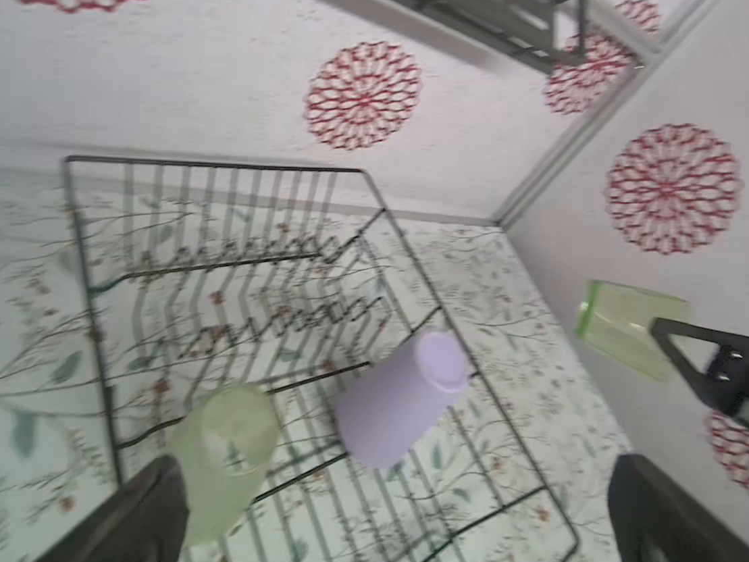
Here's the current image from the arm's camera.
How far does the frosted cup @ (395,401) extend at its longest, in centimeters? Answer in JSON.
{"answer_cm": 14.9}

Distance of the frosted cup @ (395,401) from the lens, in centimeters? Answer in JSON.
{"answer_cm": 40.7}

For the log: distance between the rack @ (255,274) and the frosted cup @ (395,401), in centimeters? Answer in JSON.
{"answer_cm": 24.4}

